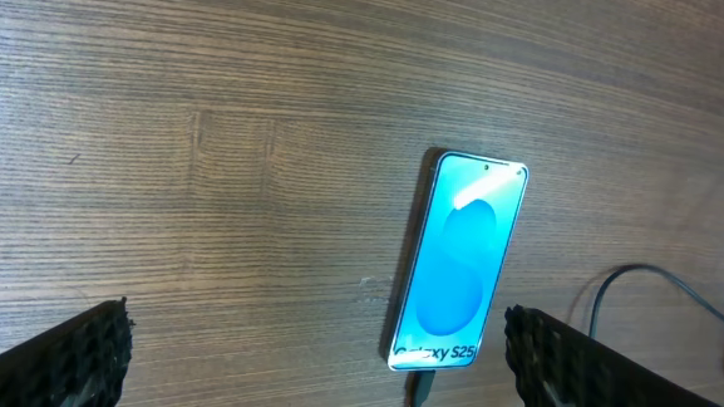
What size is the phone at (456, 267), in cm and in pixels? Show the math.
Actual size ≈ 14.5 cm
Opposite edges: (434, 369), (482, 157)
Size in pixels = √((482 − 434)² + (369 − 157)²) = 217 px
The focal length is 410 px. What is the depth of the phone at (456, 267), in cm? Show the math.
Depth = focal length × actual size / size in pixels = 410 × 14.5 / 217 = 27.4 cm
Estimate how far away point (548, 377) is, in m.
0.083
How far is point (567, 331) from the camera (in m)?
0.080
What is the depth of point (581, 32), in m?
0.263
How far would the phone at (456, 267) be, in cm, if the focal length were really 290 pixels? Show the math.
Depth = focal length × actual size / size in pixels = 290 × 14.5 / 217 = 19.4 cm
